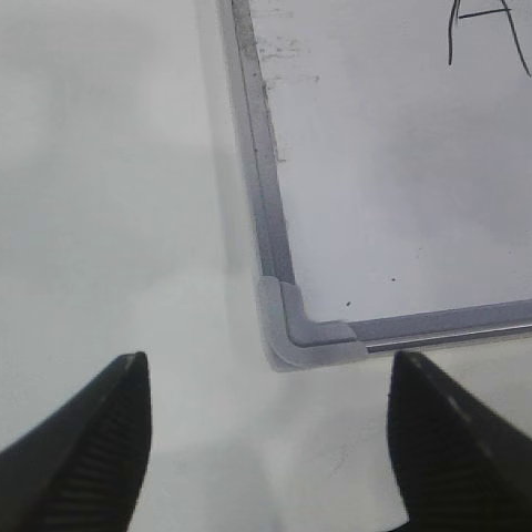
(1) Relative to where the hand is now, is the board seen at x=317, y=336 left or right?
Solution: right
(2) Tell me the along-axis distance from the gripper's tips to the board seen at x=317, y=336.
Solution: 5.4 in
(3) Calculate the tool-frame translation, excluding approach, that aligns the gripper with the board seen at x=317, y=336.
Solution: right: 1.0 in, down: 2.6 in
